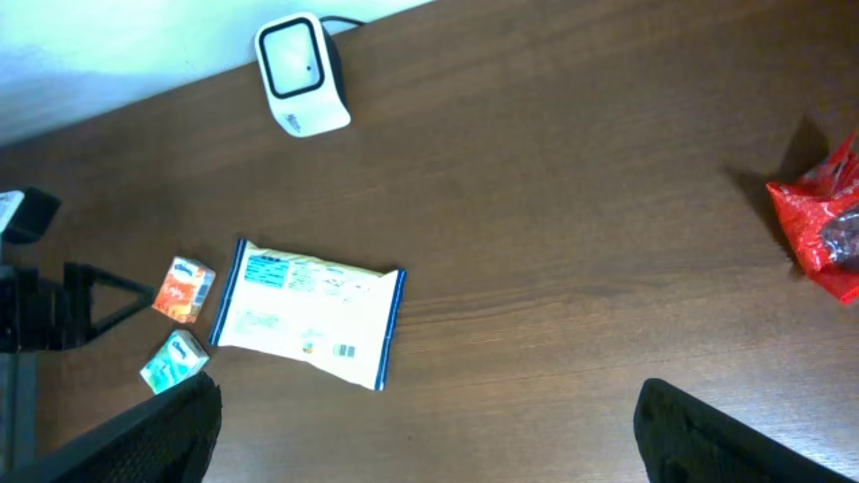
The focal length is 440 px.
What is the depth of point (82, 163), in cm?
68.4
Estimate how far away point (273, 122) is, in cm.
60.8
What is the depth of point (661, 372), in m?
0.440
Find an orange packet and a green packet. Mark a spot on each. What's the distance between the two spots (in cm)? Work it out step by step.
Orange packet: at (189, 279), depth ≈ 56.3 cm
Green packet: at (180, 360), depth ≈ 54.6 cm
Difference across the image ≈ 10.0 cm
Depth difference = 56.3 - 54.6 = 1.7 cm
Straight-line distance = √(difference across the image² + depth difference²) = √(10.0² + 1.7²) = 10.1 cm
